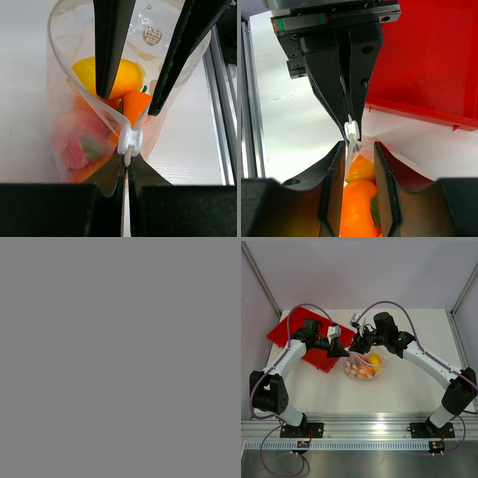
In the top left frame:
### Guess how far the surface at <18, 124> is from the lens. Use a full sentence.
The range from the camera to the surface at <18, 124> is 35.7 centimetres.

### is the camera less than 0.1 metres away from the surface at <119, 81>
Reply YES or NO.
NO.

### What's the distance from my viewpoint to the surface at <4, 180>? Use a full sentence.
In this image, the depth of the surface at <4, 180> is roughly 31.8 centimetres.

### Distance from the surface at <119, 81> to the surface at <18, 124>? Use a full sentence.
A straight line from the surface at <18, 124> to the surface at <119, 81> would be 20.3 centimetres long.

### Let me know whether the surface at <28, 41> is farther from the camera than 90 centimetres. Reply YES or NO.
NO.

